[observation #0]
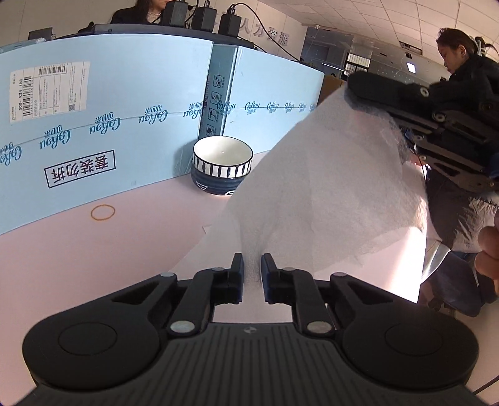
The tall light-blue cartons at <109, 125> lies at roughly 307 mm from the camera.
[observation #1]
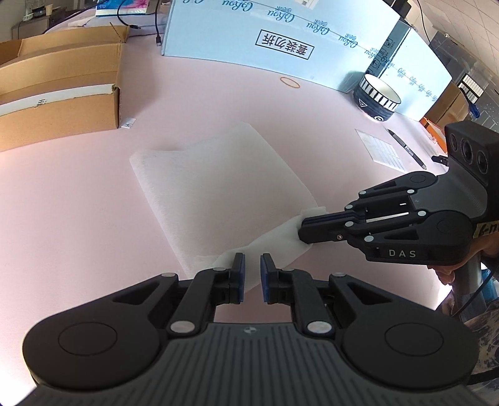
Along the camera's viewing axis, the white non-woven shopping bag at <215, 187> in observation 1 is 214 mm out.
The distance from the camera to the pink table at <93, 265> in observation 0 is 250 mm.
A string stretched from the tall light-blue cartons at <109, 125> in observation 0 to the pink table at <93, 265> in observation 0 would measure 215 mm.
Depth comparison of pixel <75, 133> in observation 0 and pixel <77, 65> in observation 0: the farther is pixel <75, 133> in observation 0.
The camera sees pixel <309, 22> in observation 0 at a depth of 4749 mm.
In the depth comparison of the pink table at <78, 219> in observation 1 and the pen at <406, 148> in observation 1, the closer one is the pink table.
